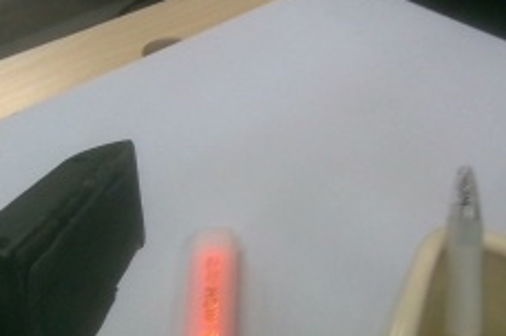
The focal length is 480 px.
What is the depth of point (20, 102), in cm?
37.6
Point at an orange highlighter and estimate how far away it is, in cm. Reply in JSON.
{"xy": [208, 306], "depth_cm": 23.1}
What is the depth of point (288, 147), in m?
0.343
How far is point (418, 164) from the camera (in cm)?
34.6
